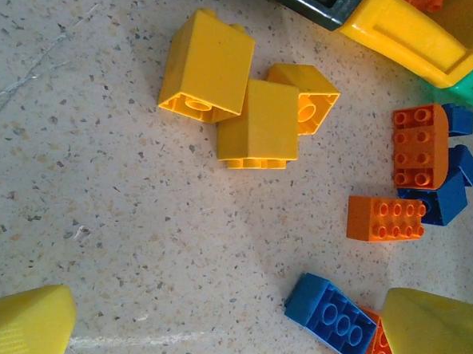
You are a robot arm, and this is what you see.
Input: What's the horizontal offset of the blue brick at x=333, y=316 from the tool tip in this view? Use a full sentence.
Output: With respect to the gripper tips, the lateral displacement of the blue brick at x=333, y=316 is 6.7 centimetres right.
